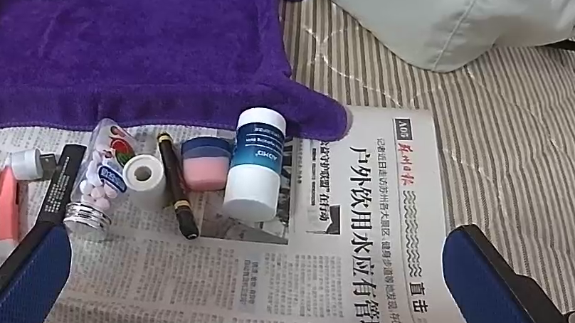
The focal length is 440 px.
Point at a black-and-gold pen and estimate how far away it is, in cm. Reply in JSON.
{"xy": [176, 186], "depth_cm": 29.1}
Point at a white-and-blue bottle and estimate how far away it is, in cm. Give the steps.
Location: (257, 164)
Edge pixels: (247, 224), (265, 108)
Size in the image = sqrt((265 - 247)^2 + (224 - 108)^2) = 117 px
Real size: about 8.4 cm
Depth = focal length * real size / size in the image = 440 * 8.4 / 117 = 31.6 cm
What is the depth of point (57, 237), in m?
0.10
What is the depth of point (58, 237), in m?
0.10
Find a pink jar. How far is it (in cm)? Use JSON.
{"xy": [203, 162], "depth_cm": 30.8}
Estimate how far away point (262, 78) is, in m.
0.34
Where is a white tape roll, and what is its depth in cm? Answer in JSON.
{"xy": [144, 176], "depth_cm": 29.5}
